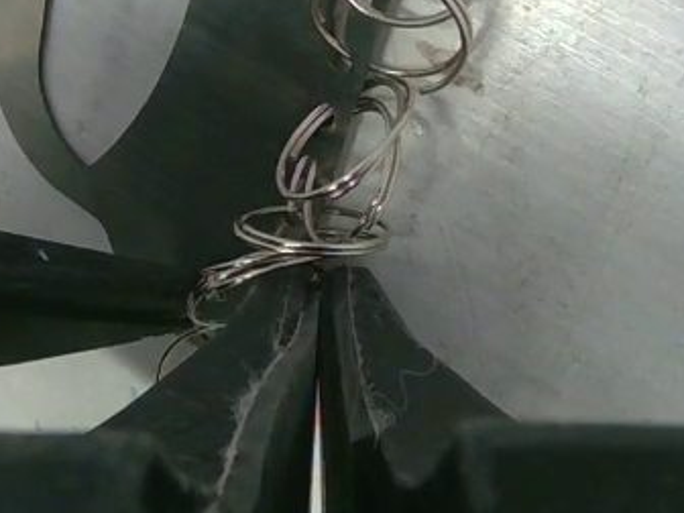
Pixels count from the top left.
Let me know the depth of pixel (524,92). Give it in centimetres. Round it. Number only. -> 12
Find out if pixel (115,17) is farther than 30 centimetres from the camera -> No
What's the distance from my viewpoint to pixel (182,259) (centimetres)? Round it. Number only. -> 17
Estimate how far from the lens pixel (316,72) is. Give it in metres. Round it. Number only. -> 0.14
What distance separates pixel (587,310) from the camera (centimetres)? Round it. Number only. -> 13
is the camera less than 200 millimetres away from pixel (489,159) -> Yes
